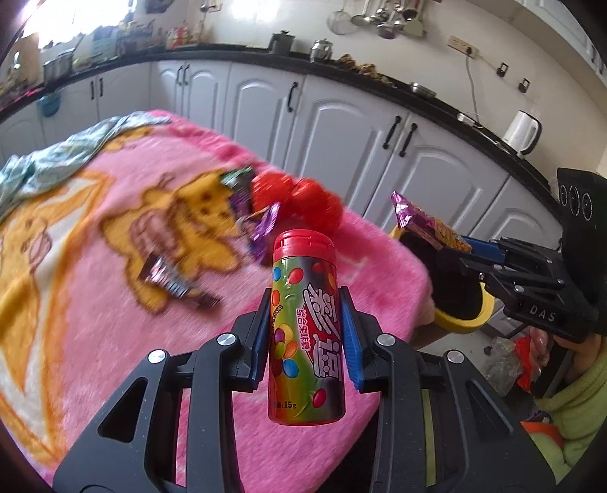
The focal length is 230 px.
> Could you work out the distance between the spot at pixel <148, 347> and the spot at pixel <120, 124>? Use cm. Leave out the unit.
57.3
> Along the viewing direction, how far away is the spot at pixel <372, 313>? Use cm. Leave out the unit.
22.5
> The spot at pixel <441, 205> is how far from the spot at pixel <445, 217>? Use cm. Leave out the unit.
5.1
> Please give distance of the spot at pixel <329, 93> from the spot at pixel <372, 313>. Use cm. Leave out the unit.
76.4
